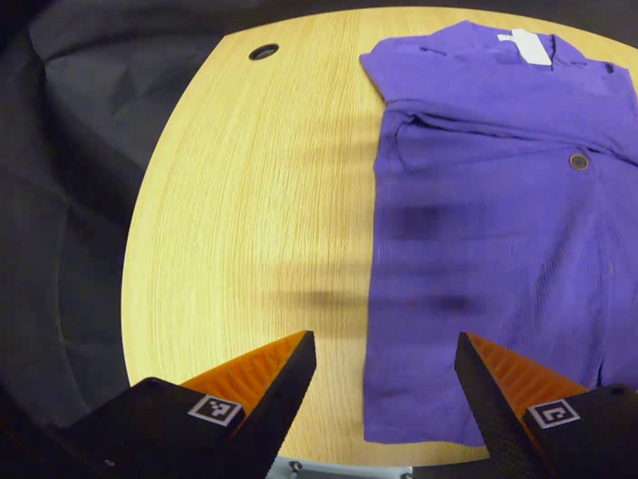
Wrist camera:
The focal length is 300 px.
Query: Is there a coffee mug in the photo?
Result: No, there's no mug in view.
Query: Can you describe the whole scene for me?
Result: A purple garment with a button is laid out and partly folded on a light wood-grain surface with a rounded edge. Dark fabric-like material surrounds the left side. Two black and orange gripper fingers with square black-and-white markers reach in from the bottom.
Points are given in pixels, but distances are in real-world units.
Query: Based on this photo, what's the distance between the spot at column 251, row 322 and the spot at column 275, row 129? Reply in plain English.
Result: Somewhere around 257 mm.
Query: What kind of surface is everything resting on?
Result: It's a light wooden tabletop with a visible grain.
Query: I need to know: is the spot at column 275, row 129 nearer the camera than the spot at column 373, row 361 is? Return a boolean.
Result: False
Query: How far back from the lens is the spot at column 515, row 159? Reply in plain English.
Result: 236 mm from the camera.
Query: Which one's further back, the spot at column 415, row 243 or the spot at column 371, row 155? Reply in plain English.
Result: I'd go with the spot at column 371, row 155.
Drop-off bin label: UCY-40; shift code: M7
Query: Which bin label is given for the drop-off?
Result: The drop-off bin label is UCY-40.
